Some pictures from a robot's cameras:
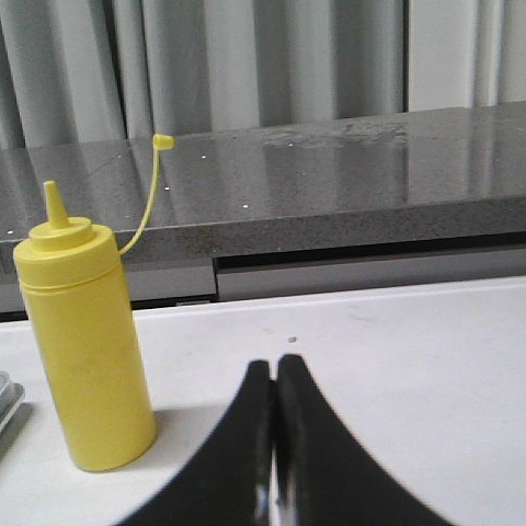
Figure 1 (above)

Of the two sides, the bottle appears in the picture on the left.
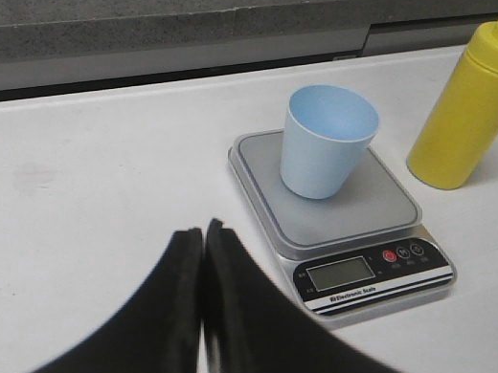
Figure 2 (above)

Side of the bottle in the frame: right.
